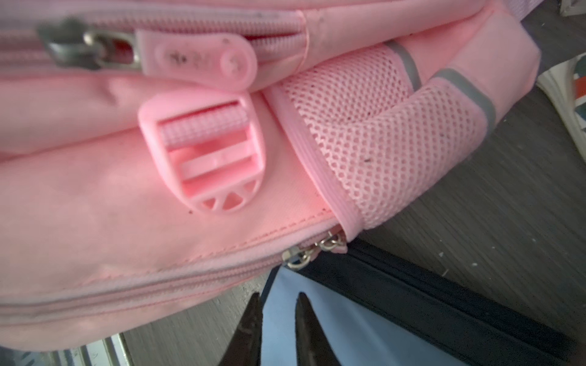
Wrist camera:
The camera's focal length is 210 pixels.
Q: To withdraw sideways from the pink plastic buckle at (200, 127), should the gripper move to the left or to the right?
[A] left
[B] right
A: B
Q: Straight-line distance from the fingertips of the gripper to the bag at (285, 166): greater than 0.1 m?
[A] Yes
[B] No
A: B
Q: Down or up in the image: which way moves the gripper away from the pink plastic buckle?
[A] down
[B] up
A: A
